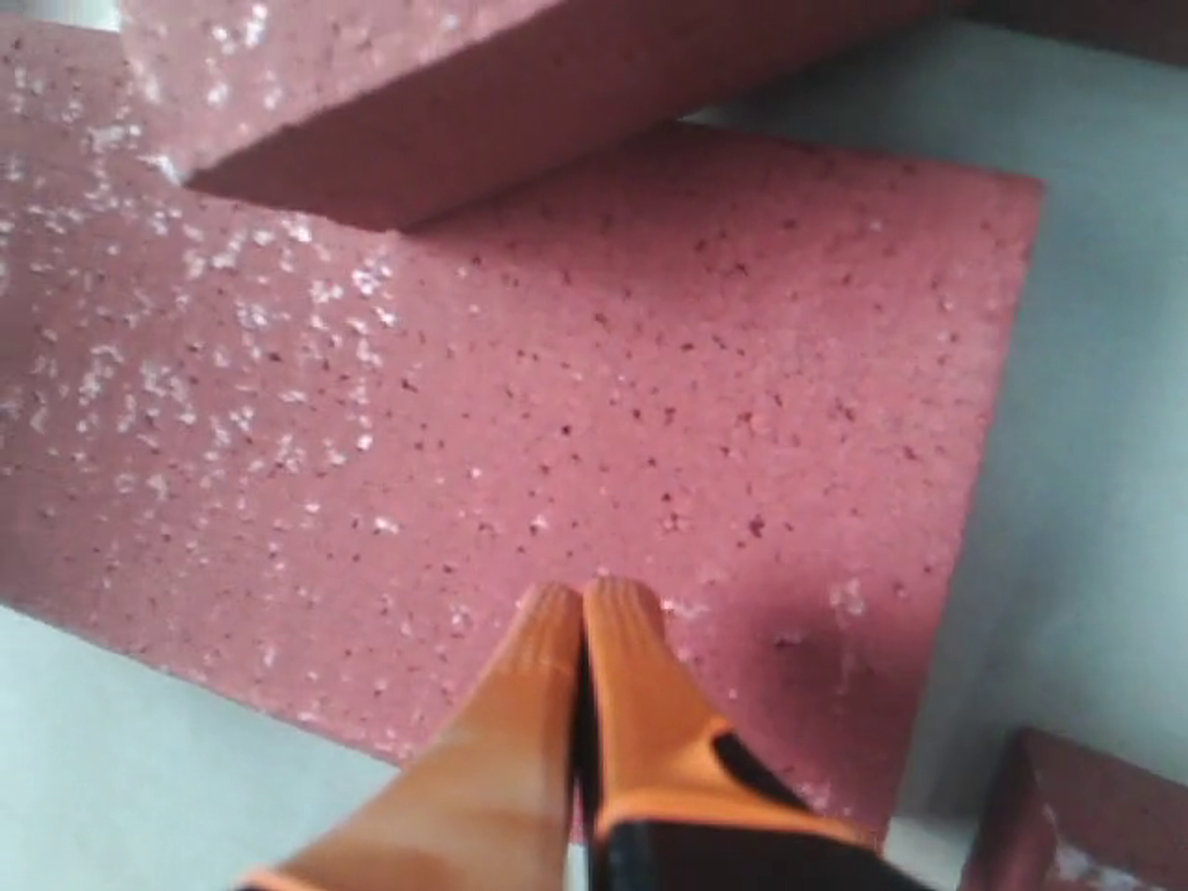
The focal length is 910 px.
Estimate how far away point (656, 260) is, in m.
0.15
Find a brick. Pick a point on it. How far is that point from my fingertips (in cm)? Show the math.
Where the fingertips would meet: at (587, 648), depth ≈ 12.0 cm
Brick: at (695, 366), depth ≈ 14.6 cm
Ahead = object depth - fingertip depth = 14.6 - 12.0 = 2.6 cm
Right of the fingertips ≈ 1.7 cm
Down from the fingertips ≈ -3.8 cm
Total distance = √(ahead² + right² + down²) = √(2.6² + 1.7² + (-3.8)²) = 4.9 cm
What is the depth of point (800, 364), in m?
0.14
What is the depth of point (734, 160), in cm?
14.3
